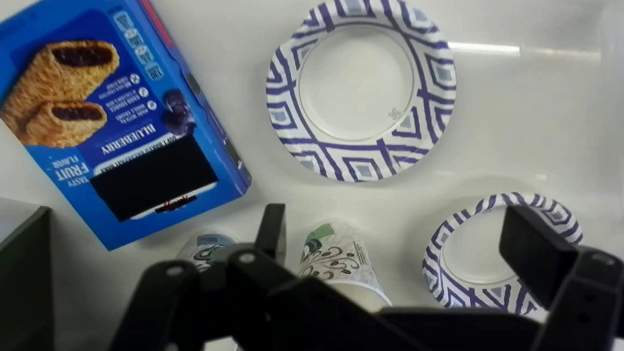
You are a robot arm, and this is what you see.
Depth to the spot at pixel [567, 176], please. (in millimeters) 381 mm.
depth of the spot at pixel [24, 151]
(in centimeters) 37.6 cm.
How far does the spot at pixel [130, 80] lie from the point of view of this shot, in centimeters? 30.6 cm.
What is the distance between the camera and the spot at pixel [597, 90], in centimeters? 34.6 cm.
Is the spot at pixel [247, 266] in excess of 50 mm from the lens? Yes.
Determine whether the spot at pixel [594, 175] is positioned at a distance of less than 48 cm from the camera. Yes.
